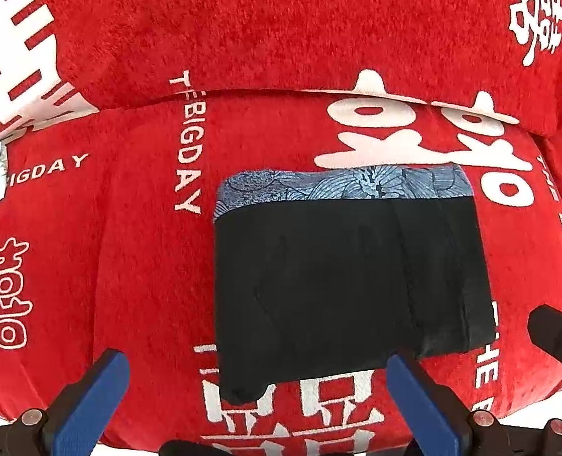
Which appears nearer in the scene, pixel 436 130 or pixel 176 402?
pixel 176 402

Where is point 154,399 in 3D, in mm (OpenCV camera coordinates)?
(-132, 180, 273)

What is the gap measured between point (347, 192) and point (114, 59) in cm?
35.4

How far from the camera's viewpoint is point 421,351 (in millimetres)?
227

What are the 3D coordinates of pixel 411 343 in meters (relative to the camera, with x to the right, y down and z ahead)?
(0.110, 0.092, 0.228)

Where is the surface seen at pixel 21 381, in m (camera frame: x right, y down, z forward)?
(-0.346, 0.196, 0.267)

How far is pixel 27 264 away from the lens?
0.320 meters

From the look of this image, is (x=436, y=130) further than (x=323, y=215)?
Yes

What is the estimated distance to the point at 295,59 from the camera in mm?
355

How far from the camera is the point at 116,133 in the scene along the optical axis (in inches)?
16.03

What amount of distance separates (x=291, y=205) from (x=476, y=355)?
0.265m

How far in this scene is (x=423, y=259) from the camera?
0.818 ft

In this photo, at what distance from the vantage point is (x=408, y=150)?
0.373 meters

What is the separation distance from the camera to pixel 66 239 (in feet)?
1.120

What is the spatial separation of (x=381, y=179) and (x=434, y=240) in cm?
7.2

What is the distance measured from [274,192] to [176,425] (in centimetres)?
26.1

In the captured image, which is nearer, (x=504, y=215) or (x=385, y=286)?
(x=385, y=286)

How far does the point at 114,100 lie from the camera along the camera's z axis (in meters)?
0.403

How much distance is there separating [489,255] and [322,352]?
246 millimetres

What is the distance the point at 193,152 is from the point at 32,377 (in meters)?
0.368

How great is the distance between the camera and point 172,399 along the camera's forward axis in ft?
0.897
